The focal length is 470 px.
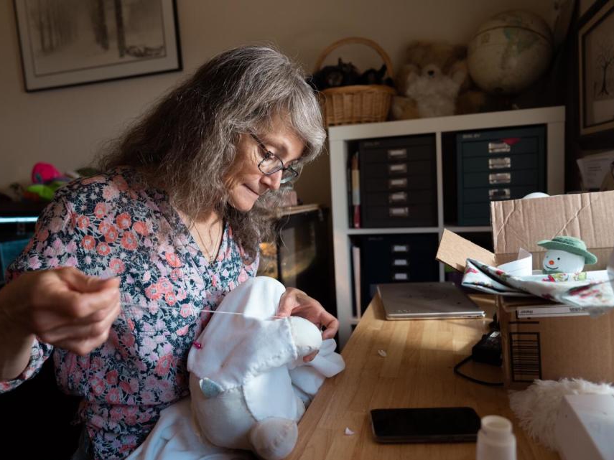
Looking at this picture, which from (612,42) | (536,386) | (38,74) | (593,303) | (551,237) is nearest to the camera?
(593,303)

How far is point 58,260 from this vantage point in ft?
2.56

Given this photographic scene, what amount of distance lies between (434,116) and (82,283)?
163 cm

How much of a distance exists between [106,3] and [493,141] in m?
2.00

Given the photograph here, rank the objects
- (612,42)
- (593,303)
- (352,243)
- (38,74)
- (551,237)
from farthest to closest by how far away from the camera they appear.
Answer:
1. (38,74)
2. (352,243)
3. (612,42)
4. (551,237)
5. (593,303)

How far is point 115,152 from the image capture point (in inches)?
42.3

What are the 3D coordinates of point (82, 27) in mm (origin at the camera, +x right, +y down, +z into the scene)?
(-1167, -1052, 2441)

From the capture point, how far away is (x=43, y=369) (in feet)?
5.20

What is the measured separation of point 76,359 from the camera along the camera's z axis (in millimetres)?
895

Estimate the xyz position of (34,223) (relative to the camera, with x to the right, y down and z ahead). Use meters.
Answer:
(-1.04, -0.02, 1.79)

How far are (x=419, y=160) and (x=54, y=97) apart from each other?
6.65 feet

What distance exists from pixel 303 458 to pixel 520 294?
15.3 inches

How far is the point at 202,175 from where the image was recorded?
3.04 ft

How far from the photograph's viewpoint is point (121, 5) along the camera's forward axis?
2359mm

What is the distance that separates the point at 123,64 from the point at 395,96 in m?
1.40

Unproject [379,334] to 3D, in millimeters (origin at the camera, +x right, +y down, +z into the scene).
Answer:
(160, 230, 1044)

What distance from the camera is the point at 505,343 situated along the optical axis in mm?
737

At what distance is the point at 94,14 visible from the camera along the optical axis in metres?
2.41

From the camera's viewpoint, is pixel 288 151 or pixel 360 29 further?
pixel 360 29

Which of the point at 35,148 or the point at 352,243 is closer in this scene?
the point at 352,243

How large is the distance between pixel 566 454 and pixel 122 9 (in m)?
2.58

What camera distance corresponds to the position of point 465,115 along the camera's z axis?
1.75m

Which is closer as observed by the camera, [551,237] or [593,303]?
[593,303]
